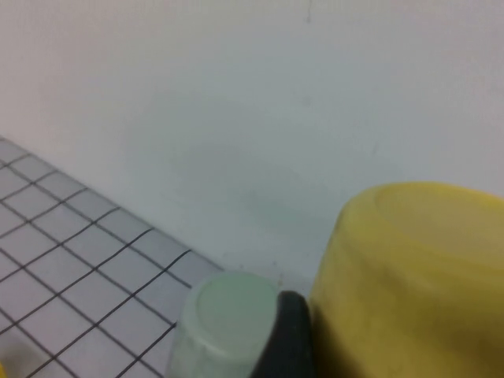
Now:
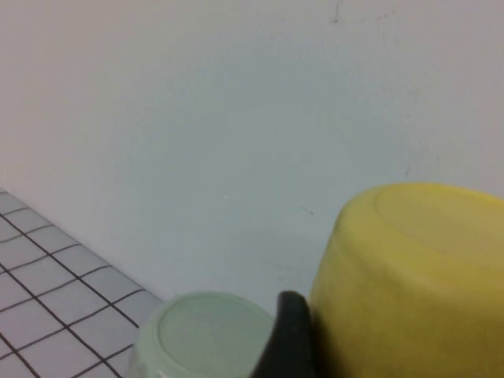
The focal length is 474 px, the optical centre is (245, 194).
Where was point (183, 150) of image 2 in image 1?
[180, 118]
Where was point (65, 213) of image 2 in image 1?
[69, 163]
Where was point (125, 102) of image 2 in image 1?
[117, 71]
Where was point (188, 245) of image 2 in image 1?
[192, 196]
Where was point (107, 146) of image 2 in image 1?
[104, 108]
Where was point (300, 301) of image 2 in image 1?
on the gripper
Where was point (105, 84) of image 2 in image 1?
[95, 52]
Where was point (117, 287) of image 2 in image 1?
[130, 227]
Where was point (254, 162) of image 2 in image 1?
[248, 135]
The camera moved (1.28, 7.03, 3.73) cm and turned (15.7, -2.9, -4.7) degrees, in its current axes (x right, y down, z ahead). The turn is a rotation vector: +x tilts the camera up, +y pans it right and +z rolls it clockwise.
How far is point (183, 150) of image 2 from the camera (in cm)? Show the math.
Same point in image 1: (180, 118)
Lens distortion: small
Corrected for the turn = (180, 118) rotated by (-15.7, 2.9, 4.7) degrees = (206, 245)
Disparity in y = 245 − 150 = 95 px
Pixels from centre = 245 − 194 = 51 px
Depth = (focal length × move down − pixels from centre × move ahead) / disparity = (474 × 7.03 − 51 × 3.73) / 95 = (3332.22 − 190.23) / 95 = 3141.99 / 95 = 33.1 cm
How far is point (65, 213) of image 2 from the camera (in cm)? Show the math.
Same point in image 1: (69, 163)
Lens distortion: small
Corrected for the turn = (69, 163) rotated by (-15.7, 2.9, 4.7) degrees = (91, 280)
Disparity in y = 280 − 213 = 67 px
Pixels from centre = 280 − 194 = 86 px
Depth = (focal length × move down − pixels from centre × move ahead) / disparity = (474 × 7.03 − 86 × 3.73) / 67 = (3332.22 − 320.78) / 67 = 3011.44 / 67 = 44.9 cm
